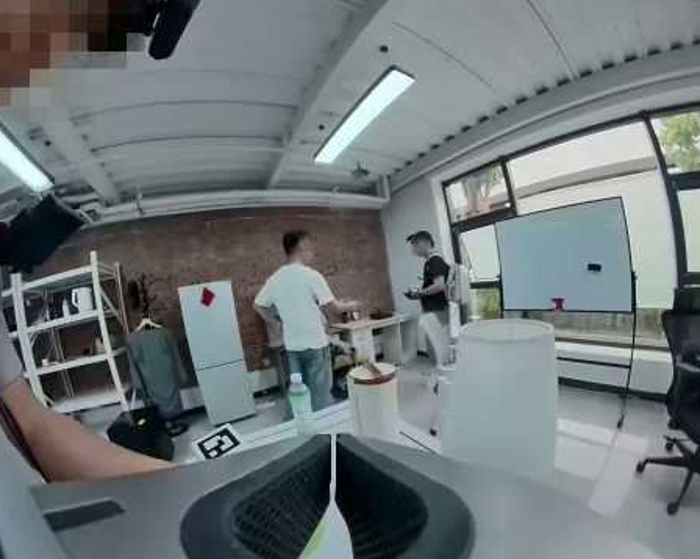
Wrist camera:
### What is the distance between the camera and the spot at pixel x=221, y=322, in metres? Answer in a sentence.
The z-distance from the camera to the spot at pixel x=221, y=322 is 2.12 m.

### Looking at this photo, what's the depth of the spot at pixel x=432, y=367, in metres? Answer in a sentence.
Relative to the camera, the spot at pixel x=432, y=367 sits at a depth of 3.10 m.

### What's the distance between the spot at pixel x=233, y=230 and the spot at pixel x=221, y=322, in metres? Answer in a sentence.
Taking depth into account, the spot at pixel x=233, y=230 and the spot at pixel x=221, y=322 are 1.31 m apart.

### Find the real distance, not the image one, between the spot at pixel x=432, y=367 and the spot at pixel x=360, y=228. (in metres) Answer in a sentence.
The 3D distance between the spot at pixel x=432, y=367 and the spot at pixel x=360, y=228 comes to 2.41 m.

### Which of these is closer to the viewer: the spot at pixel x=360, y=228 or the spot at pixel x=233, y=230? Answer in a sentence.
Between the spot at pixel x=360, y=228 and the spot at pixel x=233, y=230, the one closer to the camera is the spot at pixel x=233, y=230.

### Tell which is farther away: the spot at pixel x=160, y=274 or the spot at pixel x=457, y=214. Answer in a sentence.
Ranking the spot at pixel x=160, y=274 and the spot at pixel x=457, y=214 by depth, the farther comes out as the spot at pixel x=457, y=214.

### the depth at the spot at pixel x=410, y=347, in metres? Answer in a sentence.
From where the picture was taken, the spot at pixel x=410, y=347 is about 3.56 m away.

